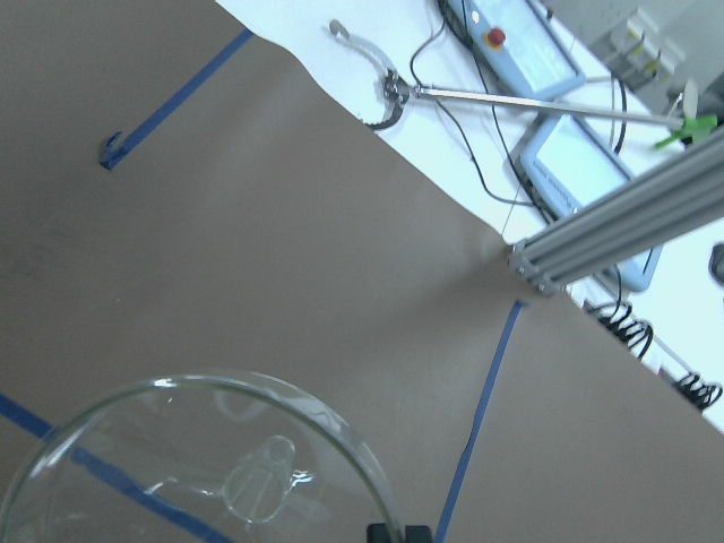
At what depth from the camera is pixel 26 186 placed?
38.0cm

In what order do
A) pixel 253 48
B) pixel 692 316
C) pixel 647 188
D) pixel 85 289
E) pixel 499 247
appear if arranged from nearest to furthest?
pixel 85 289 → pixel 647 188 → pixel 253 48 → pixel 499 247 → pixel 692 316

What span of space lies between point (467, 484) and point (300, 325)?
20.7 centimetres

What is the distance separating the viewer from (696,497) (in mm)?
614

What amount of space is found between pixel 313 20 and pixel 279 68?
0.872 ft

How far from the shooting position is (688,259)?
0.978 metres

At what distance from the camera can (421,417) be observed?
0.469m

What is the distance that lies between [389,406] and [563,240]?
0.810ft

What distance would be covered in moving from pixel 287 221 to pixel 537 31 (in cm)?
74.3

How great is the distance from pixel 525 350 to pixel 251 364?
30.0cm

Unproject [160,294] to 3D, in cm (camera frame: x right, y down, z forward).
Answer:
(-15.3, 1.5, 39.8)

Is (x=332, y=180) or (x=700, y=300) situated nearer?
(x=332, y=180)

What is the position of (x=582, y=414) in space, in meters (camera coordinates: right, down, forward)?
(0.238, 0.152, 0.571)

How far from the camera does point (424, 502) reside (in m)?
0.441

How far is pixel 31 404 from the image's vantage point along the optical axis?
13.16 inches

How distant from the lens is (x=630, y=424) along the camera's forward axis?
0.602 meters

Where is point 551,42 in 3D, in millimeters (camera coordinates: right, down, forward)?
(350, -431, 974)

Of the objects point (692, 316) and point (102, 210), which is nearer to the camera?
point (102, 210)

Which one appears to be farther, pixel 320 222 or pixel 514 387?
pixel 514 387

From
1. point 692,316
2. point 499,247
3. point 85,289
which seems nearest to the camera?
point 85,289

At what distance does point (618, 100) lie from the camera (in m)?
1.060

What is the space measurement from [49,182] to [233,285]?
15.4cm

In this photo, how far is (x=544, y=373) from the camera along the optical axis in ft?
1.849
